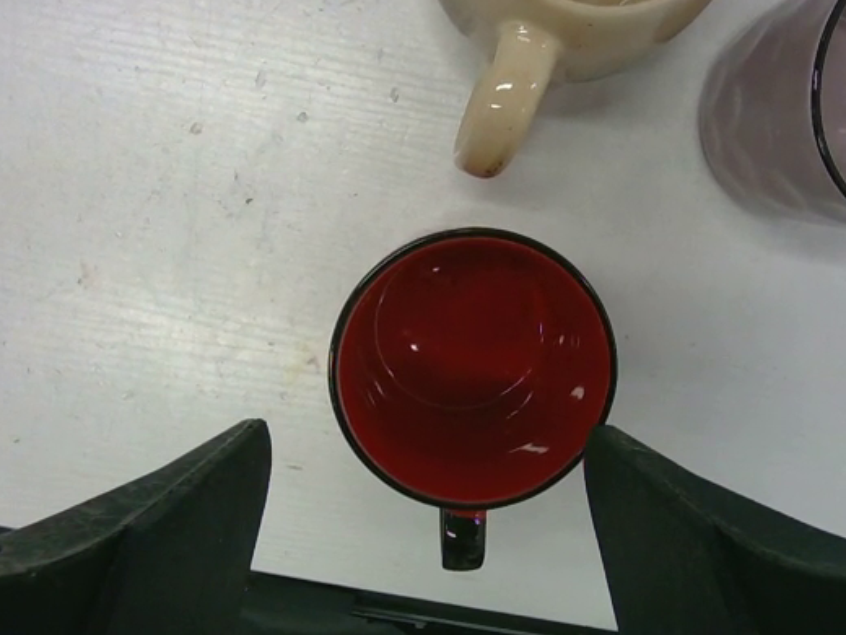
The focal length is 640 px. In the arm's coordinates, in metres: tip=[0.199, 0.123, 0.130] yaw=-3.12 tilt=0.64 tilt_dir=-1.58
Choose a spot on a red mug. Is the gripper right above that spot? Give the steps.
Red mug: at (472, 345)
Going straight down, the gripper lands at: (425, 330)
Error right in the picture ≈ 0.020 m
Error up in the picture ≈ -0.007 m
Picture right, in the arm's axes = (cos(yaw), sin(yaw)) = (cos(-3.12), sin(-3.12)) = (-1.000, -0.022)
Picture up, in the arm's axes = (-sin(yaw), cos(yaw)) = (0.022, -1.000)
Move = error right × picture right + error up × picture up = 0.020 × (-1.000, -0.022) + (-0.007) × (0.022, -1.000) = (-0.020, 0.007) m
New position = tip + move = (0.199, 0.123) + (-0.020, 0.007) = (0.179, 0.130) m
Distance to move = √((-0.020)² + 0.007²) = 0.021 m
Lined up (within 0.02 m)? 0.021 ≥ 0.02, so no
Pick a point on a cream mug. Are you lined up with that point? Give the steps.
Cream mug: at (563, 21)
Going straight down, the gripper lands at: (425, 330)
Error right in the picture ≈ 0.037 m
Error up in the picture ≈ 0.100 m
Picture right, in the arm's axes = (cos(yaw), sin(yaw)) = (cos(-3.12), sin(-3.12)) = (-1.000, -0.022)
Picture up, in the arm's axes = (-sin(yaw), cos(yaw)) = (0.022, -1.000)
Move = error right × picture right + error up × picture up = 0.037 × (-1.000, -0.022) + 0.100 × (0.022, -1.000) = (-0.035, -0.101) m
New position = tip + move = (0.199, 0.123) + (-0.035, -0.101) = (0.164, 0.022) m
Distance to move = √((-0.035)² + (-0.101)²) = 0.107 m
Lined up (within 0.02 m)? 0.107 ≥ 0.02, so no
